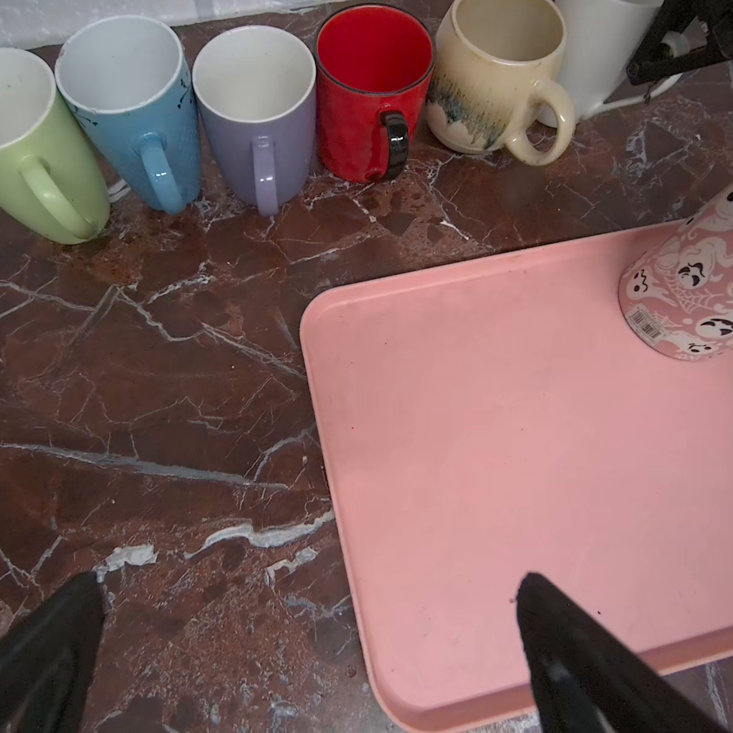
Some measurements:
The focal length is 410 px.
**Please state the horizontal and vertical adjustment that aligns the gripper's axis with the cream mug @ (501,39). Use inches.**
Right 6.1 in and up 6.3 in

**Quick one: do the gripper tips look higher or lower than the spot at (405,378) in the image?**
Lower

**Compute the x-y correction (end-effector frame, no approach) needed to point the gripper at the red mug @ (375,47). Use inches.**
Right 1.9 in and up 6.0 in

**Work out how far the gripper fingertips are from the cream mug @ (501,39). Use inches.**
16.4 in

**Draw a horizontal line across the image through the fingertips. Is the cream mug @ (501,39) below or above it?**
Above

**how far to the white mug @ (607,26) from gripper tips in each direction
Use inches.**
Right 8.3 in, up 6.2 in and forward 11.9 in

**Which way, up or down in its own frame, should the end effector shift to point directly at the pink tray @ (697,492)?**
Down

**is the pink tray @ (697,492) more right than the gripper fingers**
Yes

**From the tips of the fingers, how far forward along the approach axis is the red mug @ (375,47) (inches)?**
13.2 in

